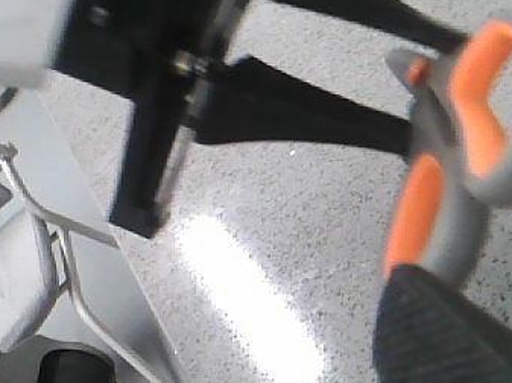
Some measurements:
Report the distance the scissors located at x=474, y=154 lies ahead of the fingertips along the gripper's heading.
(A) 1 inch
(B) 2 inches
B

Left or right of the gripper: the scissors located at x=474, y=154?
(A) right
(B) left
A

